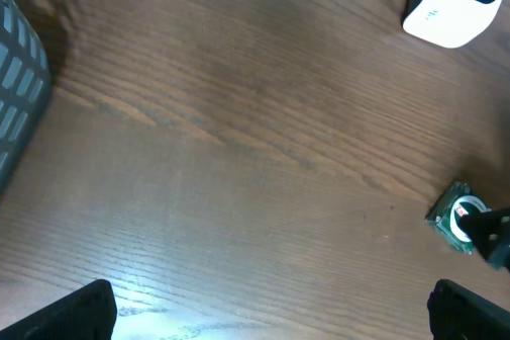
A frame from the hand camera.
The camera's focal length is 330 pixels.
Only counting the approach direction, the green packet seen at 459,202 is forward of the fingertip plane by 10.8 in.
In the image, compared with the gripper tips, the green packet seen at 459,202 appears higher.
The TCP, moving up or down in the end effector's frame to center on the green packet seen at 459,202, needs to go 4.8 in down.
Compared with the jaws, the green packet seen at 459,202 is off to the right.
